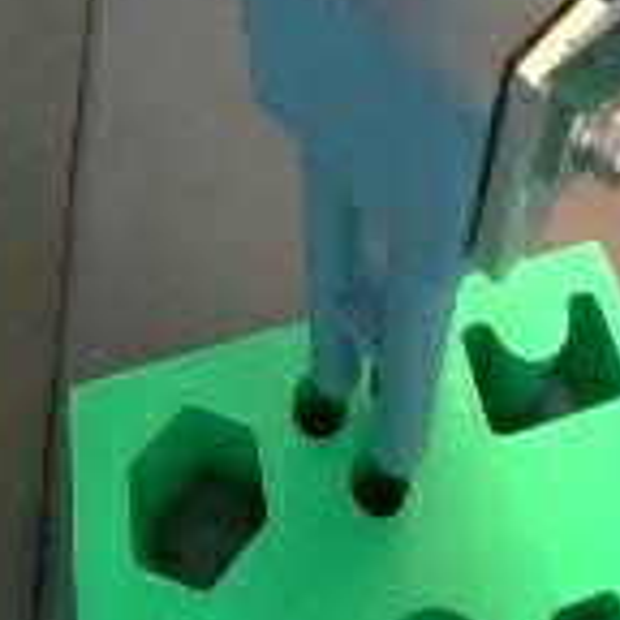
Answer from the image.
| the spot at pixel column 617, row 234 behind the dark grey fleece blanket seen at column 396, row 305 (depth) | no dark grey fleece blanket in view |
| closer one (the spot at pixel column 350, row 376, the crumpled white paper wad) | crumpled white paper wad not visible |
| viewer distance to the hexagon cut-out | 29.9 cm |
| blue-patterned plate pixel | no blue-patterned plate visible |
